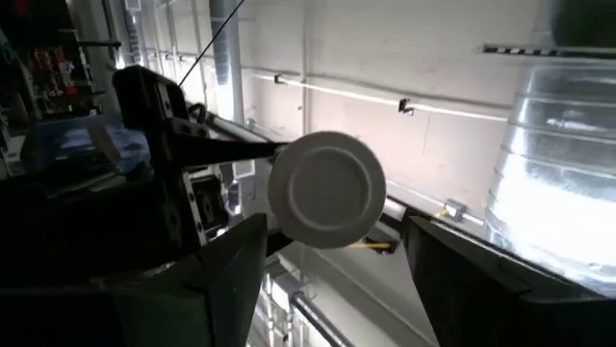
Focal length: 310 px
Q1. How far should the jaws open to grab the white cap at <325, 189> (millimetres)? Format: JSON
A1. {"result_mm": 43}

